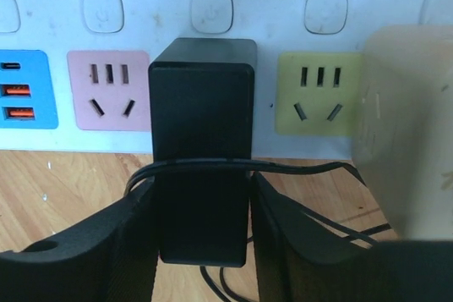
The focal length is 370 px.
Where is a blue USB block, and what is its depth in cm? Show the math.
Location: (14, 86)
Opposite edges: (15, 50), (15, 128)
Apparent span = 128 - 50 = 78 px
Real span ≈ 3.4 cm
Depth = focal length * real span / apparent span = 370 * 3.4 / 78 = 16.1 cm
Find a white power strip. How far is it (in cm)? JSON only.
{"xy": [44, 13], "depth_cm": 13.9}
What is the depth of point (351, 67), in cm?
13.9
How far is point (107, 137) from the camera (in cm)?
15.7
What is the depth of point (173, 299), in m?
0.225
